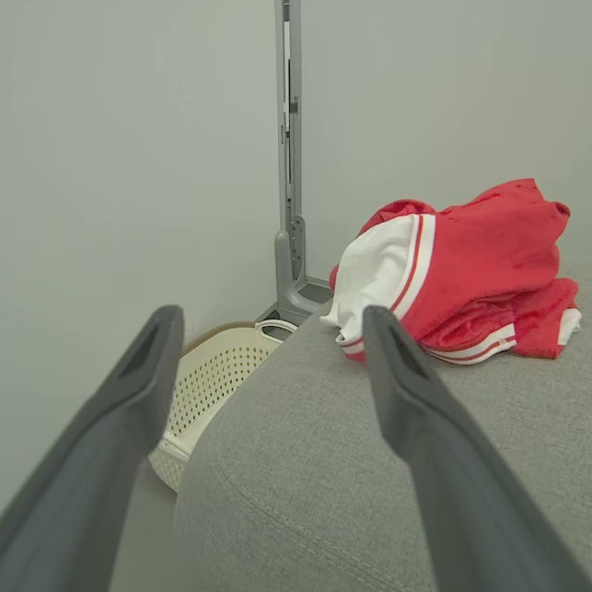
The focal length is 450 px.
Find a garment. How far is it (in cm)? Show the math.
Pixel: (456, 266)
Endpoints: (331, 284), (558, 266)
Apparent size = sqrt((558 - 331)**2 + (284 - 266)**2) = 228 px
Physical size ~ 18.5 cm
Distance from the camera = focal length * physical size / apparent size = 450 * 18.5 / 228 = 36.5 cm
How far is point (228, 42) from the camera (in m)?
0.692
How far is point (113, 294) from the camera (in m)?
0.621
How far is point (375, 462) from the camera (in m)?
0.294
